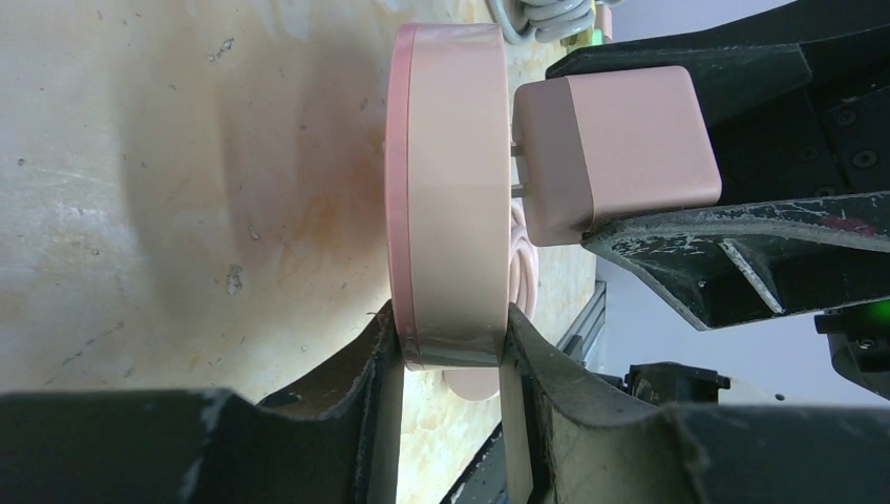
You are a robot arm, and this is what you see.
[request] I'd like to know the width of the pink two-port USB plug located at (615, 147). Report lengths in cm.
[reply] 4.6 cm
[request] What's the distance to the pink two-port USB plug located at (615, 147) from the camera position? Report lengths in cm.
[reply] 10.8 cm
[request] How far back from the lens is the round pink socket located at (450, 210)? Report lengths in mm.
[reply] 100 mm
